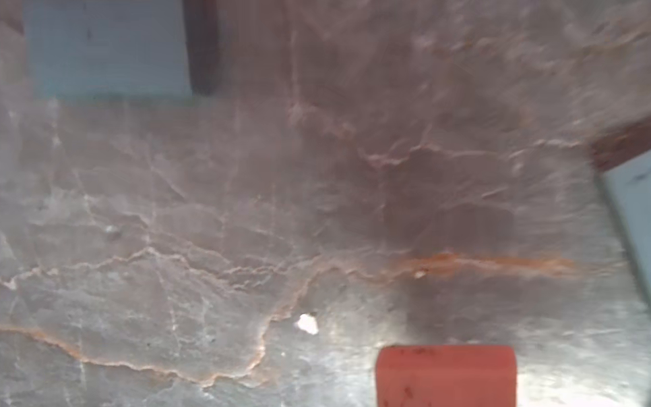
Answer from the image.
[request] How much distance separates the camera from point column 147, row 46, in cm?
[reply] 13.9 centimeters
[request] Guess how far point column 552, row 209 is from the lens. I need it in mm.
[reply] 116 millimeters
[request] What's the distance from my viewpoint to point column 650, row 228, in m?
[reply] 0.099 meters
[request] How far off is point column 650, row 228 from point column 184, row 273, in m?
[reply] 0.136 meters
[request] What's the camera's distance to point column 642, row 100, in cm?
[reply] 10.5 centimeters
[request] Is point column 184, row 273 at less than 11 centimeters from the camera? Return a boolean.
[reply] False
